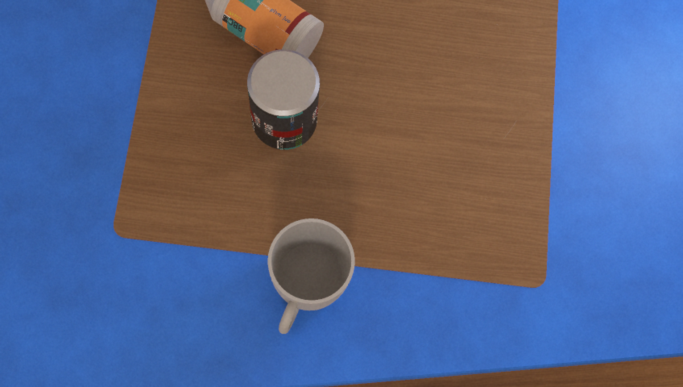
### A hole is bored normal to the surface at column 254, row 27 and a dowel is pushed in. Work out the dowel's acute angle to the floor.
42°

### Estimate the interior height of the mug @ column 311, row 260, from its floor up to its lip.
3 inches

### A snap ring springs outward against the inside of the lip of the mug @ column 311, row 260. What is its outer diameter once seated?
3 inches

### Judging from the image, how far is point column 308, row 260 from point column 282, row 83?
8 inches

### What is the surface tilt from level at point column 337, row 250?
84°

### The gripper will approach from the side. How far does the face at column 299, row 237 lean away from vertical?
5°

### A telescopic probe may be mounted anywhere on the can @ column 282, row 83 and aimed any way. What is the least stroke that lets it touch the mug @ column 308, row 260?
4 inches

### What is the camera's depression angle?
73°

